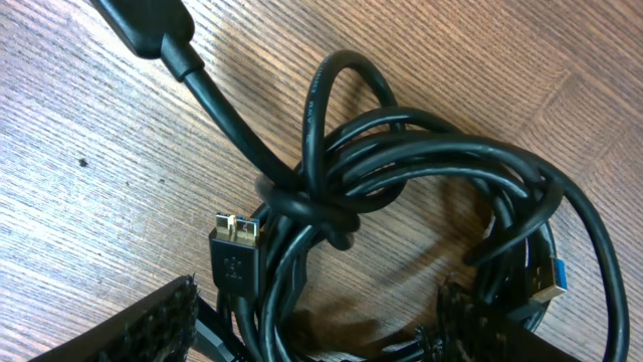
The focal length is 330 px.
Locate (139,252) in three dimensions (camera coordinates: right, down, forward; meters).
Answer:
(-0.077, 0.030, 0.136)

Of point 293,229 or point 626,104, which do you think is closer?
point 293,229

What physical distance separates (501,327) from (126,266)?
0.140 metres

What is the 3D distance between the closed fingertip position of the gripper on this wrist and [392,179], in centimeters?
4.2

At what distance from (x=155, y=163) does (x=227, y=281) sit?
62mm

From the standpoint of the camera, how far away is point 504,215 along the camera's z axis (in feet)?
0.384

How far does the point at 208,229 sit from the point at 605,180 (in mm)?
175

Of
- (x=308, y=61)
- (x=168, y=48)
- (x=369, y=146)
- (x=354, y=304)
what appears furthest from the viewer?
(x=354, y=304)

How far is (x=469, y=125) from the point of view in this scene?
0.133 metres

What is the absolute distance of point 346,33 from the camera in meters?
0.121

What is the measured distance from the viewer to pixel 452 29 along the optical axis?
0.123m

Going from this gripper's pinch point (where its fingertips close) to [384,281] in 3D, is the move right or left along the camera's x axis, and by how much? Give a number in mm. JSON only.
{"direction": "right", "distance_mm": 29}

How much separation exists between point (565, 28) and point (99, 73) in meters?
0.178

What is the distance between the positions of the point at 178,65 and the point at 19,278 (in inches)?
5.23

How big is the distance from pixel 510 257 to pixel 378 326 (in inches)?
2.64

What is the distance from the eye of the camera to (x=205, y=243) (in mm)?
137

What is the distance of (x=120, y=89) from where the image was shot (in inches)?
4.72

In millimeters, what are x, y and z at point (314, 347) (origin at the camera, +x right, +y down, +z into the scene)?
(-3, 78, 154)

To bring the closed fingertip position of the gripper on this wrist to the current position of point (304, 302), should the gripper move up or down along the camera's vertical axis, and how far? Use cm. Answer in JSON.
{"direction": "down", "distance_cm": 2.1}

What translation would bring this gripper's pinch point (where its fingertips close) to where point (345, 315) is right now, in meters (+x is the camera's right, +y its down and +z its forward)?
(0.012, 0.028, 0.056)

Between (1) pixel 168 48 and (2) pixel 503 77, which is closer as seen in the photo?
(1) pixel 168 48

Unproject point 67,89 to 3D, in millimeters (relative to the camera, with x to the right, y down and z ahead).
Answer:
(-94, -34, 119)

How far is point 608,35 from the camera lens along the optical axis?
0.128 metres

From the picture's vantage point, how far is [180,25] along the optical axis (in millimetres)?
70

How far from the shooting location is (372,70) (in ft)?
0.379

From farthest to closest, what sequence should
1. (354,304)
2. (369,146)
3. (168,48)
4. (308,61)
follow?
(354,304)
(308,61)
(369,146)
(168,48)

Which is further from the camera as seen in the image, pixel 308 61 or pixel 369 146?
pixel 308 61
